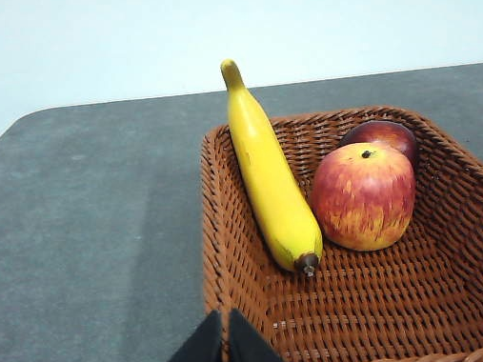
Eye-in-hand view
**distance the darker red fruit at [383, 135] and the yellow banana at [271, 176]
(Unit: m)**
0.09

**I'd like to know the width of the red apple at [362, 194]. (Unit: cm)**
7

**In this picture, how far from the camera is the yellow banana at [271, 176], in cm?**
33

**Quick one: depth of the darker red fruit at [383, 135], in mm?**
331

